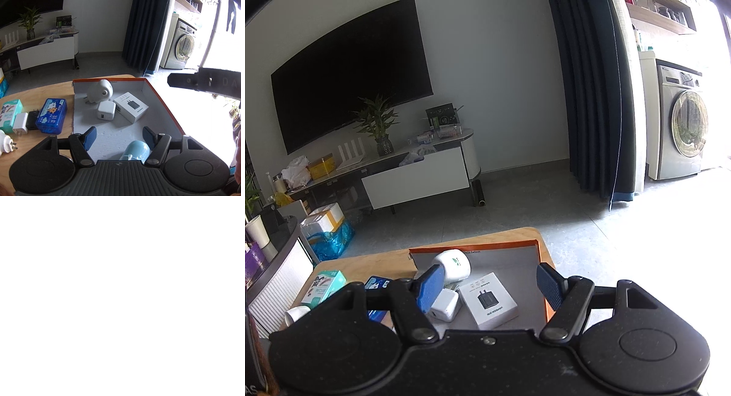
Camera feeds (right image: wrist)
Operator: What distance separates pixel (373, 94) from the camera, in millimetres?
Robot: 1199 mm from the camera.
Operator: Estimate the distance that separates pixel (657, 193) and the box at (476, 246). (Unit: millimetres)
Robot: Roughly 1317 mm.
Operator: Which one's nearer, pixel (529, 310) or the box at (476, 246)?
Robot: Pixel (529, 310) is the nearer one.
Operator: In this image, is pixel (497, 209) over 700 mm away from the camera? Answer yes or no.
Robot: Yes.
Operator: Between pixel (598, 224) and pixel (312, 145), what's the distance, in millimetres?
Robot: Close to 2045 mm.
